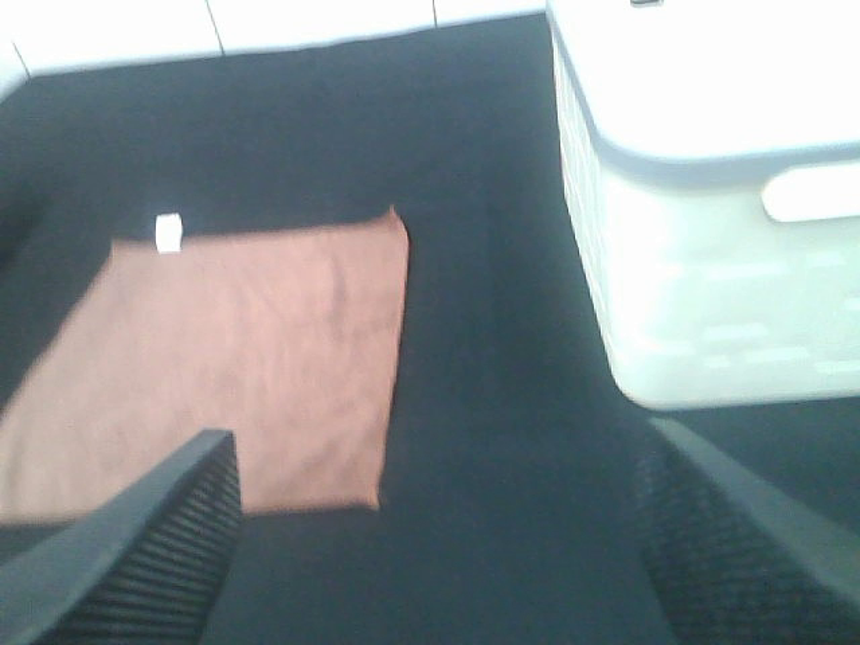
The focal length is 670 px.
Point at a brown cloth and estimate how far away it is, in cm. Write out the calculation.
Position in the image: (258, 335)
Opposite edges: (29, 373), (397, 357)
Size in pixels = √((397 − 29)² + (373 − 357)²) = 368 px
True size ≈ 32.2 cm
Depth = focal length × true size ÷ size in pixels = 670 × 32.2 ÷ 368 = 58.6 cm
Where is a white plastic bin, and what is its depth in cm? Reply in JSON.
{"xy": [673, 124], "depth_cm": 36.5}
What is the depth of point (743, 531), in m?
0.084
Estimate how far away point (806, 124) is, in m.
0.335
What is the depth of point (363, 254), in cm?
66.7
